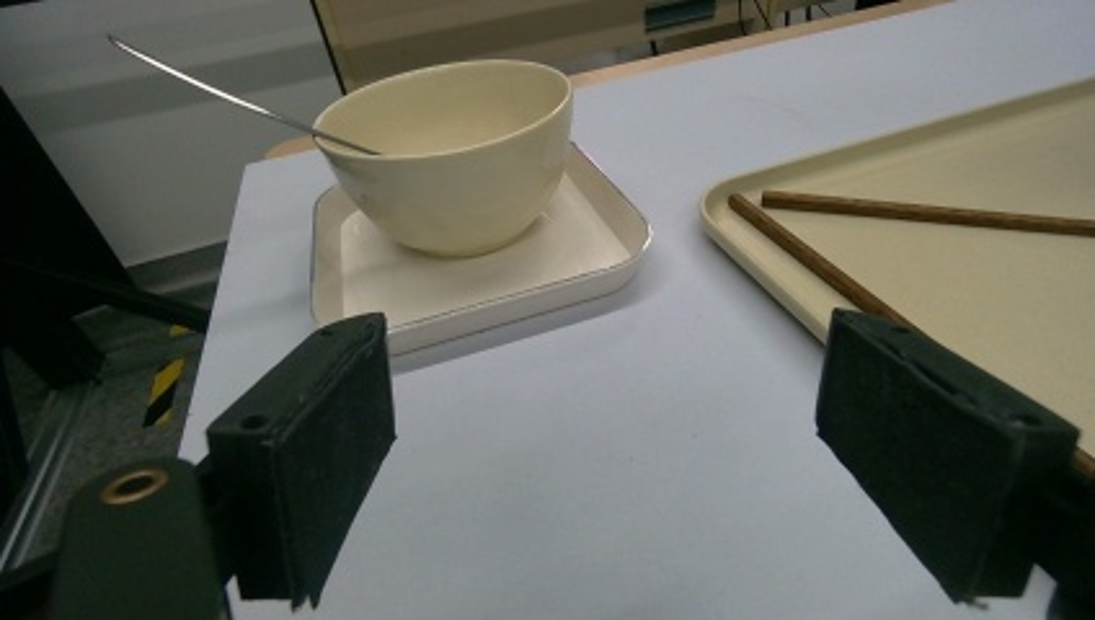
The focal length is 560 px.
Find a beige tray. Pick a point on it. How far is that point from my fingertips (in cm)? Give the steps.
Where the fingertips would meet: at (599, 341), depth ≈ 11.2 cm
Beige tray: at (445, 282), depth ≈ 26.0 cm
Forward = object depth − fingertip depth = 26.0 − 11.2 = 14.8 cm
Right of the fingertips ≈ -5.7 cm
Down from the fingertips ≈ -1.9 cm
Total distance = √(forward² + right² + down²) = √(14.8² + (-5.7)² + (-1.9)²) = 16.0 cm
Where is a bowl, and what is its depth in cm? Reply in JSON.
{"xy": [460, 122], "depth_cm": 31.2}
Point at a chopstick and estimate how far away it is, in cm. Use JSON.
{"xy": [788, 200], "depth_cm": 27.3}
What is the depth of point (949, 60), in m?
0.407
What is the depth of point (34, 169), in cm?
99.6
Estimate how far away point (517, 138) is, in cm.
22.1
